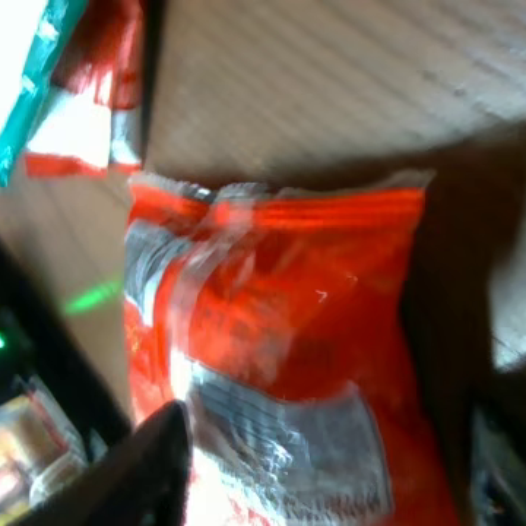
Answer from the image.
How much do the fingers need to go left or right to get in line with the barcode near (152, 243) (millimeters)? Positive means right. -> -39
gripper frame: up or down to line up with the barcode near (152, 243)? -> up
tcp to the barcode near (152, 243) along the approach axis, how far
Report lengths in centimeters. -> 3.2
